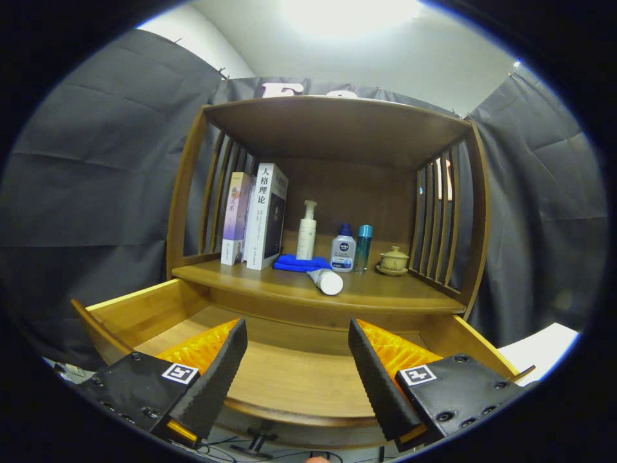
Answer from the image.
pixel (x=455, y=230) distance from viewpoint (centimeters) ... 35.4
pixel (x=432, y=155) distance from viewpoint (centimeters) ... 46.3
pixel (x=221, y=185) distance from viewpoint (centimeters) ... 46.7
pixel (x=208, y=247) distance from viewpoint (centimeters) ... 46.8
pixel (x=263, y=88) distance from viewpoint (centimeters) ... 129.9
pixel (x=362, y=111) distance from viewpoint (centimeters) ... 34.2
